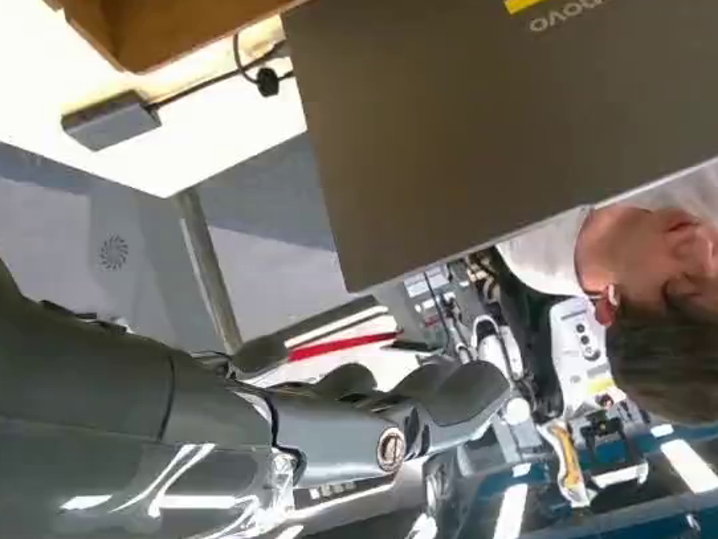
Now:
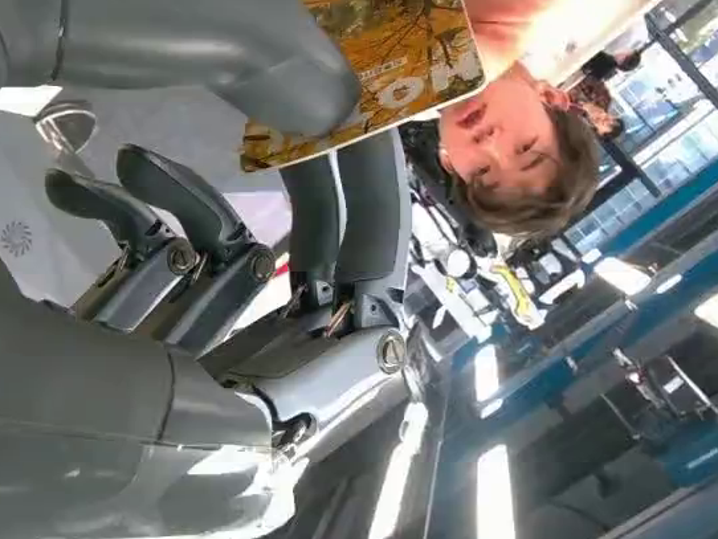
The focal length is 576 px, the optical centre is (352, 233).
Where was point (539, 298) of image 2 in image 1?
[592, 478]
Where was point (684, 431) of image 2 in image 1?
out of view
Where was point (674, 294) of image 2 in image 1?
out of view
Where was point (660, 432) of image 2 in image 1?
out of view
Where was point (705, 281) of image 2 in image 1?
out of view
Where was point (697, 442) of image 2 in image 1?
out of view
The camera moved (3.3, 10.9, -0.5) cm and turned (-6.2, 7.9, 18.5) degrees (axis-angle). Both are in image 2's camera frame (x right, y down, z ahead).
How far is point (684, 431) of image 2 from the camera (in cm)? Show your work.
In image 1: out of view, so can't triangulate
Estimated depth ≈ 192.7 cm
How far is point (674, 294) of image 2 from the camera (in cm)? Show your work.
In image 1: out of view, so can't triangulate
Estimated depth ≈ 373.9 cm
